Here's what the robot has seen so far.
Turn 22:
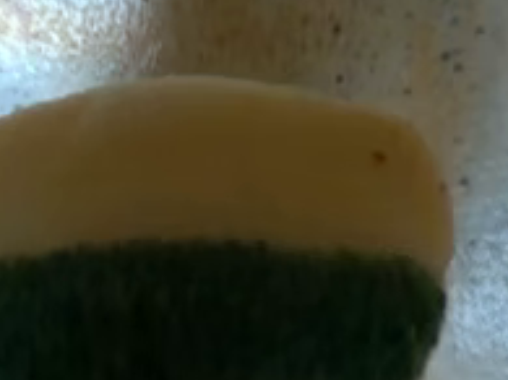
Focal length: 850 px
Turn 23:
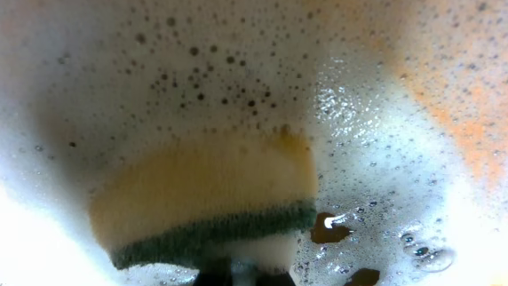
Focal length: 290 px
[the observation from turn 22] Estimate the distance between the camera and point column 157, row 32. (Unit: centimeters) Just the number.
15.6
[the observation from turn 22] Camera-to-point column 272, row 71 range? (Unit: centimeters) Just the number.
15.9
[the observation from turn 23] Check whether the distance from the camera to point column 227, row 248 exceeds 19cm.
no
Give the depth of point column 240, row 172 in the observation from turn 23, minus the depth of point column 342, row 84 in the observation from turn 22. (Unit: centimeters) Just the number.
-9.1
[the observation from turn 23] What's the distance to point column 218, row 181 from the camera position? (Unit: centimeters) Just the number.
6.9
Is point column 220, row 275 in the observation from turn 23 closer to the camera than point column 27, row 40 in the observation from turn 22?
yes
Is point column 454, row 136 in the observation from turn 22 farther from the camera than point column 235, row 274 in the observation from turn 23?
yes
